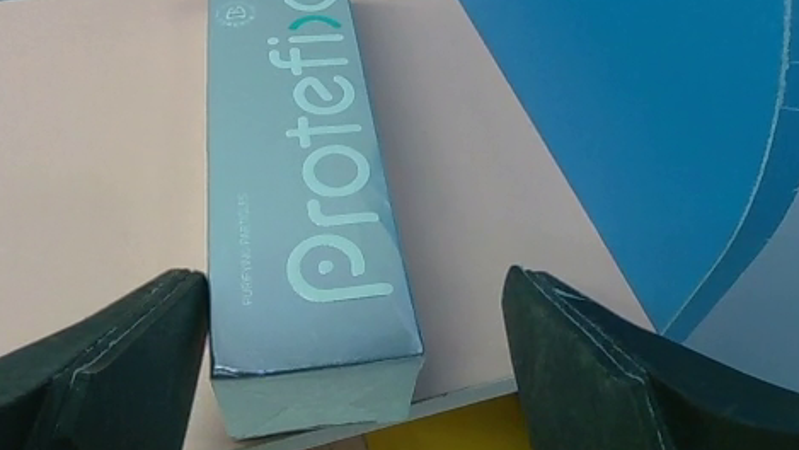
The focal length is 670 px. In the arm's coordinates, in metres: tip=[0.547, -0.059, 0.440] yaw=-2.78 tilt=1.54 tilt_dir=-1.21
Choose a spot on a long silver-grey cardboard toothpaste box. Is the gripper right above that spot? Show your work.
Long silver-grey cardboard toothpaste box: at (314, 328)
Spot straight below the gripper: (344, 274)
Error right in the image ~ -0.005 m
Error up in the image ~ -0.016 m
Image right, in the arm's axes = (cos(yaw), sin(yaw)) = (cos(-2.78), sin(-2.78)) = (-0.935, -0.354)
Image up, in the arm's axes = (-sin(yaw), cos(yaw)) = (0.354, -0.935)
Move = error right * image right + error up * image up = -0.005 * (-0.935, -0.354) + (-0.016) * (0.354, -0.935) = (-0.001, 0.017) m
New position = tip + move = (0.547, -0.059) + (-0.001, 0.017) = (0.546, -0.042) m
Length of the move = sqrt((-0.001)**2 + 0.017**2) = 0.017 m
Lined up (within 0.02 m)? 0.017 < 0.02, so yes
